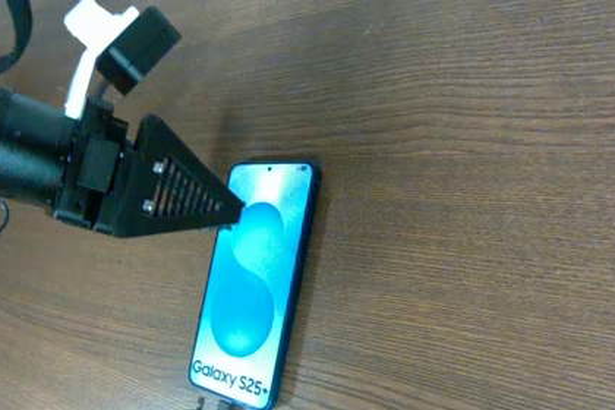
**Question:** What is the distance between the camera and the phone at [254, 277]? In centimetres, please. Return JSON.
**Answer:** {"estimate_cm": 31.0}

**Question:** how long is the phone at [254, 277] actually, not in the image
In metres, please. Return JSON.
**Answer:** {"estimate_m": 0.156}

